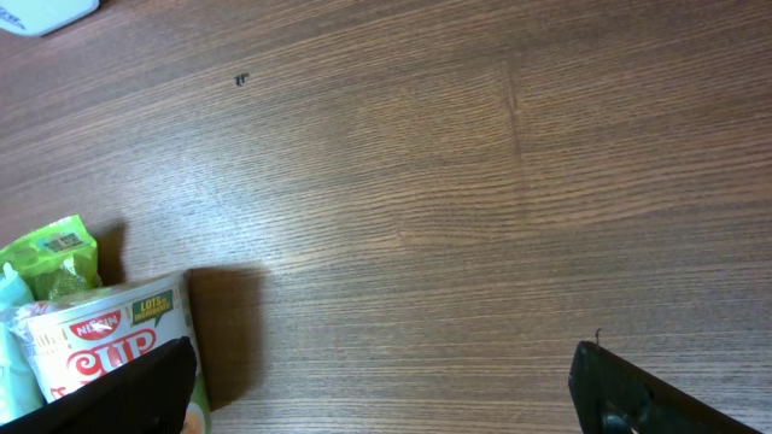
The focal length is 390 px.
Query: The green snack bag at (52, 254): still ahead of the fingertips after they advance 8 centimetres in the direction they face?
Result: Yes.
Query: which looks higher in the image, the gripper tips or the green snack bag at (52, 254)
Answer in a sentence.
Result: The green snack bag at (52, 254) is higher in the image.
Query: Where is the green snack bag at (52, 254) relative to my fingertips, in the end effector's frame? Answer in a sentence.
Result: The gripper should go 24.2 centimetres to the left, 7.2 centimetres down and 17.2 centimetres forward.
